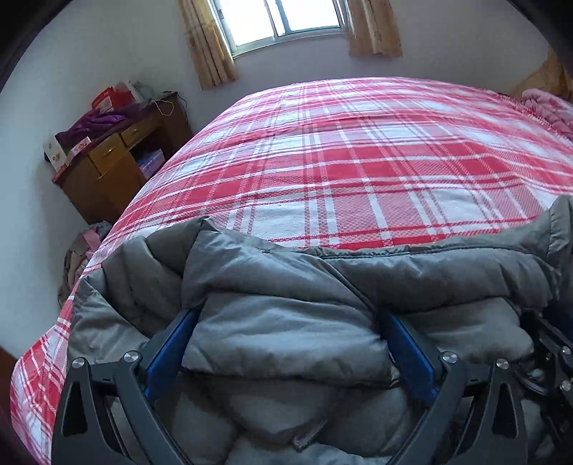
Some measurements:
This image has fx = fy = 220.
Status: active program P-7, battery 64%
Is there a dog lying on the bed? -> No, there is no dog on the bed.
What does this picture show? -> A crumpled grey jacket or similar padded cloth lies on a bed with a red-and-white plaid cover, with gripper fingers in front of it and a wooden cabinet and a curtained window behind.
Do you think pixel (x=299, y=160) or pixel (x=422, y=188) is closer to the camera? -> Pixel (x=422, y=188).
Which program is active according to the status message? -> The active program is P-7.
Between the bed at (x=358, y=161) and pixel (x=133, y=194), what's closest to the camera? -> The bed at (x=358, y=161).
